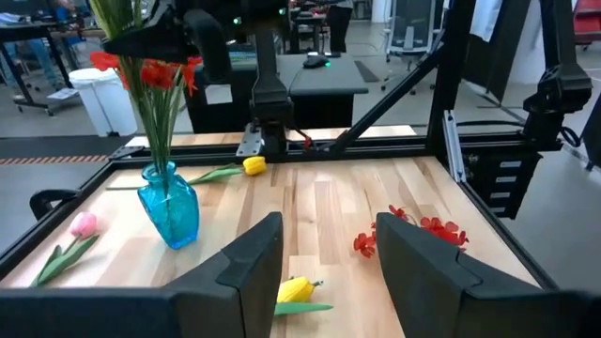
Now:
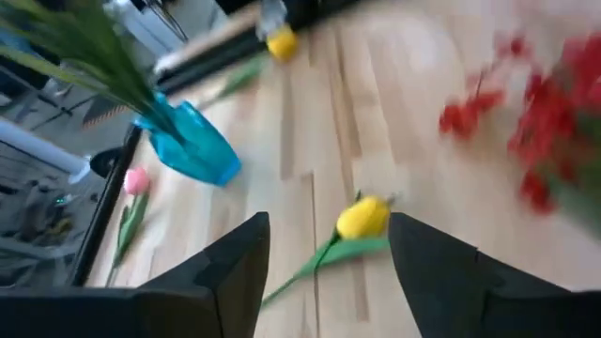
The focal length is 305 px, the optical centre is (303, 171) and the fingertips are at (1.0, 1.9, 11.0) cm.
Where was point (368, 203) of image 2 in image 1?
[302, 279]
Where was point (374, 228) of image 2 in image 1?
[302, 298]
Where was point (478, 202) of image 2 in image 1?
[368, 298]
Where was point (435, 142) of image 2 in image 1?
[347, 257]
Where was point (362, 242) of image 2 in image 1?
[293, 305]
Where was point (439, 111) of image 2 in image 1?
[353, 238]
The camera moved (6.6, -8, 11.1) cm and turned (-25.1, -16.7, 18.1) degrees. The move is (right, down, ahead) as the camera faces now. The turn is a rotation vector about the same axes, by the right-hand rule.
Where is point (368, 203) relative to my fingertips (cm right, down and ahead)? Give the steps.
In image 1: (302, 279)
Lens distortion: small
With the camera's turn undone = (302, 279) rotated by (25.1, 16.7, -18.1) degrees = (404, 125)
Disparity in y = 125 - 203 = -78 px
Pixels from centre = 125 - 171 = -46 px
Depth = (focal length * move down - pixels from centre * move ahead) / disparity = (305 * (-8) - (-46) * 11.1) / (-78) = (-2440 - (-510.6)) / (-78) = -1929.4 / (-78) = 24.7 cm
Right of the camera = (x - centre x) * depth / focal length = (368 - 303) * 24.7 / 305 = 5.3 cm
Down from the camera = (y - centre y) * depth / focal length = (203 - 171) * 24.7 / 305 = 2.6 cm
Offset = (right, down, depth) - fingertips = (5.3, 2.6, 24.7) - (1.0, 1.9, 11.0) = (4.3, 0.7, 13.7) cm
Between the fingers? no
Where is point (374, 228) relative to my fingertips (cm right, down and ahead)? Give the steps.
In image 1: (302, 298)
Lens distortion: small
With the camera's turn undone = (302, 298) rotated by (25.1, 16.7, -18.1) degrees = (409, 142)
Disparity in y = 142 - 228 = -86 px
Pixels from centre = 142 - 171 = -29 px
Depth = (focal length * move down - pixels from centre * move ahead) / disparity = (305 * (-8) - (-29) * 11.1) / (-86) = (-2440 - (-321.9)) / (-86) = -2118.1 / (-86) = 24.6 cm
Right of the camera = (x - centre x) * depth / focal length = (374 - 303) * 24.6 / 305 = 5.7 cm
Down from the camera = (y - centre y) * depth / focal length = (228 - 171) * 24.6 / 305 = 4.6 cm
Offset = (right, down, depth) - fingertips = (5.7, 4.6, 24.6) - (1.0, 1.9, 11.0) = (4.7, 2.7, 13.6) cm
Between the fingers? no
